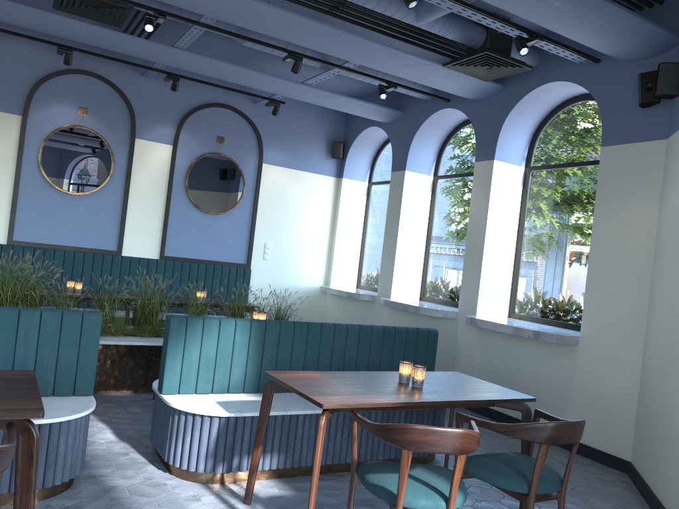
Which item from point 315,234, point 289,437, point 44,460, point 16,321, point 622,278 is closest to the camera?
point 44,460

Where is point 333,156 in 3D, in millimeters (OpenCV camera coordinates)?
(-86, -1504, 8984)

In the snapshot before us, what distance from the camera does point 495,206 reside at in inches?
250

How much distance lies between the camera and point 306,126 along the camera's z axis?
348 inches

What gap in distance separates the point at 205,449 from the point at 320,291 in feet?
17.3

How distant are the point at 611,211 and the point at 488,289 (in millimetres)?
1692

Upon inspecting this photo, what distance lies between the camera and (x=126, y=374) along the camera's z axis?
531 cm

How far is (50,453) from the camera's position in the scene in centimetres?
305

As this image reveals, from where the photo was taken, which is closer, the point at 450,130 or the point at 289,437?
the point at 289,437

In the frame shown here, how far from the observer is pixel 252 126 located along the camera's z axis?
27.5 feet

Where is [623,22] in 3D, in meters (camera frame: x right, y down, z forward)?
(2.11, -1.72, 4.37)

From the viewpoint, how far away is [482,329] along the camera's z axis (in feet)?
20.3

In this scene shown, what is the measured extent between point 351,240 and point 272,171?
5.42 ft

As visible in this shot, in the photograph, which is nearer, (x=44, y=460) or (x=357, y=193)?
(x=44, y=460)

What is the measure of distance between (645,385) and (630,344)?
38 centimetres

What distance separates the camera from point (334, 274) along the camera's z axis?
9.09 metres

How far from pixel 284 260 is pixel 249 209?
0.94 meters

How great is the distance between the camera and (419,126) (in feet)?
24.7

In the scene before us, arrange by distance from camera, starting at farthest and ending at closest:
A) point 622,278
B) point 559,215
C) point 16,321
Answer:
point 559,215 → point 622,278 → point 16,321

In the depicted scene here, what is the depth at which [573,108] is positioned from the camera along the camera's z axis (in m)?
6.09

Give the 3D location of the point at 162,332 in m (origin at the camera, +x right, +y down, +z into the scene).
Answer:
(-1.72, 0.75, 5.69)

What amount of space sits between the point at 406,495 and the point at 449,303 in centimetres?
501
